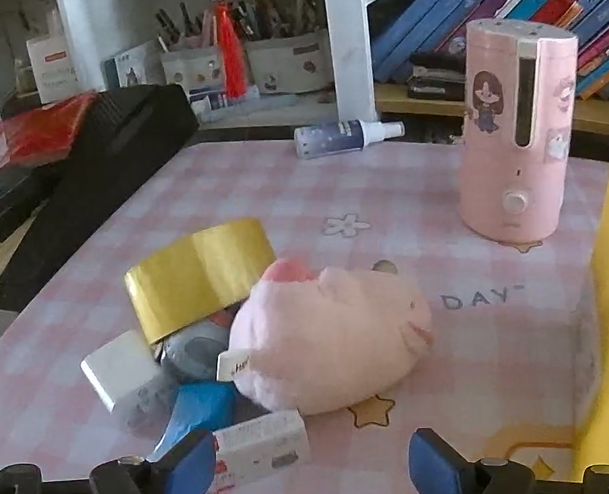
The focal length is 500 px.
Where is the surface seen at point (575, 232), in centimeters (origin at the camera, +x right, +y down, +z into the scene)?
(22.5, -1.8, 37.7)

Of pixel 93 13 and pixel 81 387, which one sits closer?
pixel 81 387

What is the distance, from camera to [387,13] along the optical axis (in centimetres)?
57.2

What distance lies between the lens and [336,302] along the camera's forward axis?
231 mm

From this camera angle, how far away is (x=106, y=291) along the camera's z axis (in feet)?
1.255

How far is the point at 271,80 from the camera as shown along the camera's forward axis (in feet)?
2.342

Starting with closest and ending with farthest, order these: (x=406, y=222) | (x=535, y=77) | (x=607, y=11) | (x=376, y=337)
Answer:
(x=376, y=337)
(x=535, y=77)
(x=406, y=222)
(x=607, y=11)

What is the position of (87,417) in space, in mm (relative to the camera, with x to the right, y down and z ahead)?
(-134, 100, 275)

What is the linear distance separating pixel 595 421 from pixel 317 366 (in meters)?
0.132

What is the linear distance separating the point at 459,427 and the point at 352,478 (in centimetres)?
6.4

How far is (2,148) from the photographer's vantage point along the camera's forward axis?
1.835ft

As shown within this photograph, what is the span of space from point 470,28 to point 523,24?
0.047 meters

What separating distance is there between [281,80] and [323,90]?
6.2 cm

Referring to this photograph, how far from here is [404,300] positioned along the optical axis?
25.2 cm

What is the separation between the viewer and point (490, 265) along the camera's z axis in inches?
13.86

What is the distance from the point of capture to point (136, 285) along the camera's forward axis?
271 millimetres

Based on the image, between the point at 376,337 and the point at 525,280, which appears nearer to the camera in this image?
the point at 376,337

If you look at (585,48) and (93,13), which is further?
(93,13)

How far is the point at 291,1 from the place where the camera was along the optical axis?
0.714 metres

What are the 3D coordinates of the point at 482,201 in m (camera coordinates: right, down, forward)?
(0.136, -0.037, 0.370)

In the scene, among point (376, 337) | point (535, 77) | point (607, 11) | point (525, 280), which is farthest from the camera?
point (607, 11)

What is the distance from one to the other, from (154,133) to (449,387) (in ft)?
1.498

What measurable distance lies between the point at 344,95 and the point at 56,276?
354mm
